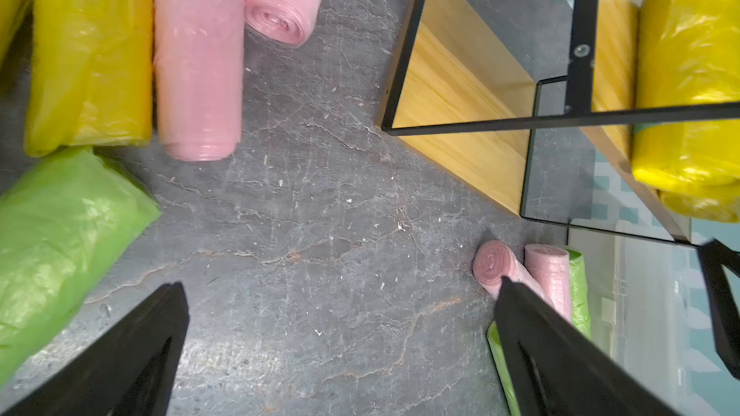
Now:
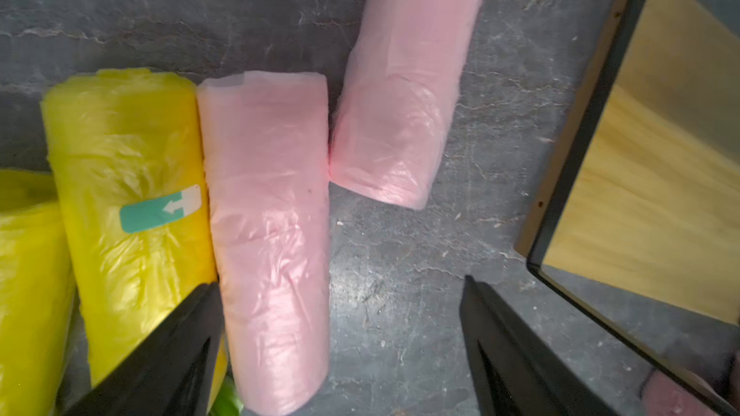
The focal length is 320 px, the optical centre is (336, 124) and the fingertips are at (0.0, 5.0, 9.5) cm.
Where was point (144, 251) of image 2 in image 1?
out of view
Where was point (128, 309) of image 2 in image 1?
[86, 18]
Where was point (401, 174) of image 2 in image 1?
out of view
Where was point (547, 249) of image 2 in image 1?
[393, 119]
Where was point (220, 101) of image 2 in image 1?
out of view
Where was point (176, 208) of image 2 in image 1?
out of view
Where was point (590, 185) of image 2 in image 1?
[414, 82]
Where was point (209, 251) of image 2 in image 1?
[152, 17]
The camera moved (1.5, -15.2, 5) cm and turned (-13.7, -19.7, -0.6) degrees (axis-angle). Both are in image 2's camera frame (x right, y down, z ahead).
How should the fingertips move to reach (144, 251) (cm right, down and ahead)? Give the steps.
Same point in image 1: out of view, so can't triangulate
Estimated depth ≈ 11.8 cm
Right of the camera ≈ -7.1 cm
Down from the camera ≈ 4.4 cm
Offset = (right, down, depth) − fingertips = (-7.1, 4.4, 11.8) − (0.0, 5.0, 9.5) = (-7.1, -0.6, 2.3) cm
Is that point where the fingertips would close? no
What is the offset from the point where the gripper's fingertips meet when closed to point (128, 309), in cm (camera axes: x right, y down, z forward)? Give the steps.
Same point in image 1: (86, 18)
Lens distortion: small
With the camera's turn undone = (86, 18) rotated by (13.7, 19.7, 0.6) degrees = (216, -49)
Parallax in y = -49 − 309 = -358 px
Pixels from centre = -49 − 124 = -173 px
Depth = (focal length × move down − pixels from centre × move ahead) ÷ parallax = (320 × (-15.2) − (-173) × 5) ÷ (-358) = (-4864 − (-865)) ÷ (-358) = -3999 ÷ (-358) = 11.2 cm
Right of the camera ≈ -7.3 cm
Down from the camera ≈ 6.1 cm
Offset = (right, down, depth) − fingertips = (-7.3, 6.1, 11.2) − (0.0, 5.0, 9.5) = (-7.3, 1.1, 1.7) cm
Is that point where the fingertips would close? no
